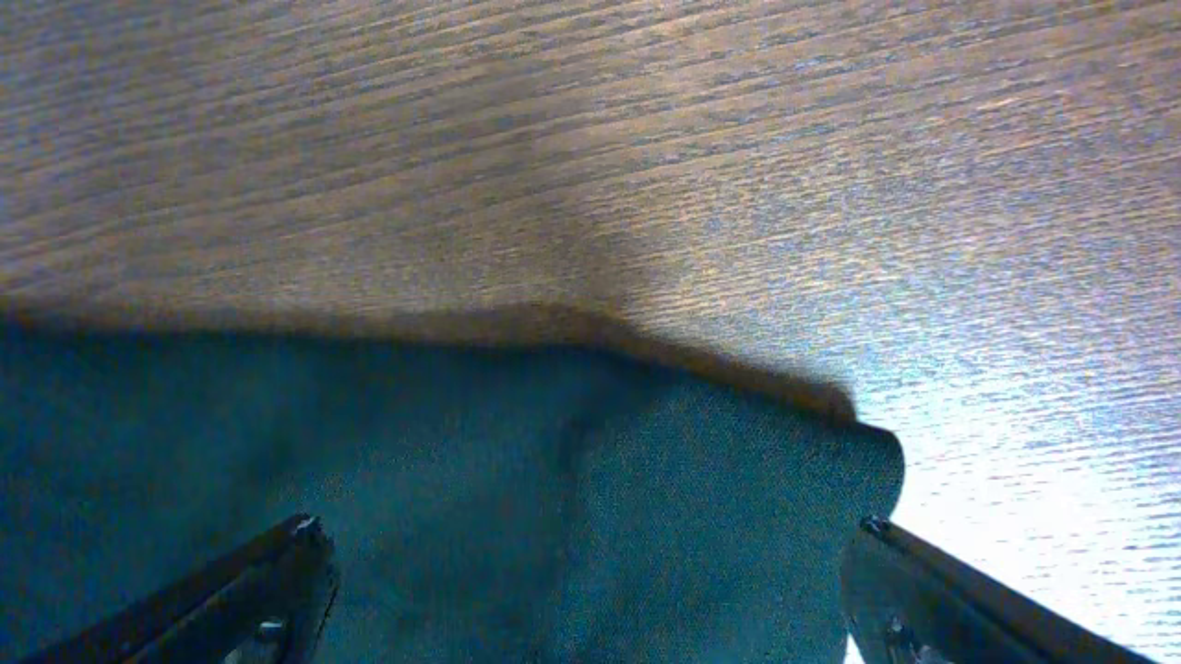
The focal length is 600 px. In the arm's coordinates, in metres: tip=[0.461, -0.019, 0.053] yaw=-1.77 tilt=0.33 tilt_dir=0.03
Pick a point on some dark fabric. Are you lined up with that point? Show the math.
Dark fabric: pixel (587, 509)
Going straight down, the gripper lands at: (603, 445)
Error right in the image ≈ -0.003 m
Error up in the image ≈ -0.018 m
Image right, in the arm's axes = (cos(yaw), sin(yaw)) = (cos(-1.77), sin(-1.77)) = (-0.198, -0.980)
Image up, in the arm's axes = (-sin(yaw), cos(yaw)) = (0.980, -0.198)
Move = error right × image right + error up × image up = -0.003 × (-0.198, -0.980) + (-0.018) × (0.980, -0.198) = (-0.017, 0.007) m
Goal = tip + move = (0.461, -0.019) + (-0.017, 0.007) = (0.444, -0.012) m
Length of the move = √((-0.017)² + 0.007²) = 0.018 m
Lined up (within 0.02 m)? 0.018 < 0.02, so yes
